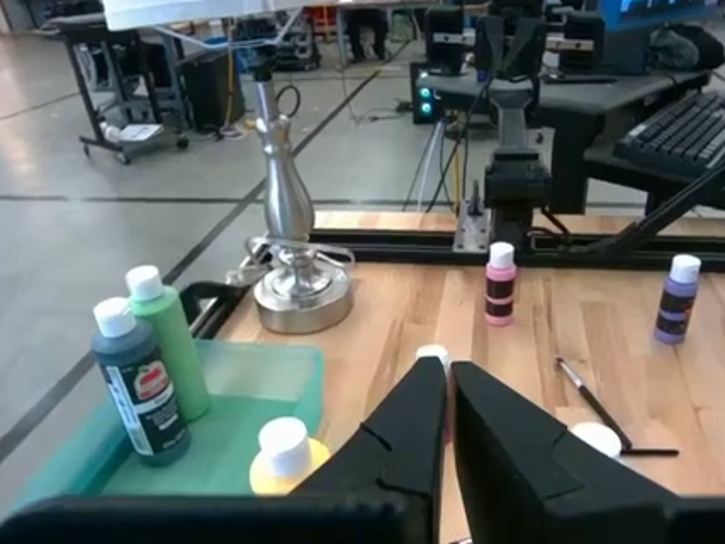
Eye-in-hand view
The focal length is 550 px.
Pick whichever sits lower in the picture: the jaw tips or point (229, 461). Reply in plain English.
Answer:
In the picture, point (229, 461) appears lower than the jaw tips.
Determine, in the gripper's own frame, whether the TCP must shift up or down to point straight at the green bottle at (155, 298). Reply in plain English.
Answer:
For pointing at the green bottle at (155, 298), the required vertical shift in the gripper's frame is down.
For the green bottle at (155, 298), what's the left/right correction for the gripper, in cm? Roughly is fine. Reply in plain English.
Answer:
For the fingers to line up with the green bottle at (155, 298), the hand should shift 19cm to the left.
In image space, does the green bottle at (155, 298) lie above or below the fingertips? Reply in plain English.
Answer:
The green bottle at (155, 298) appears above the fingertips in the frame.
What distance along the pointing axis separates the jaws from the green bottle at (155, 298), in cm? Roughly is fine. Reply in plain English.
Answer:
Ignoring sideways offset, the green bottle at (155, 298) is ahead of the fingertips along the gripper's pointing direction by 28cm.
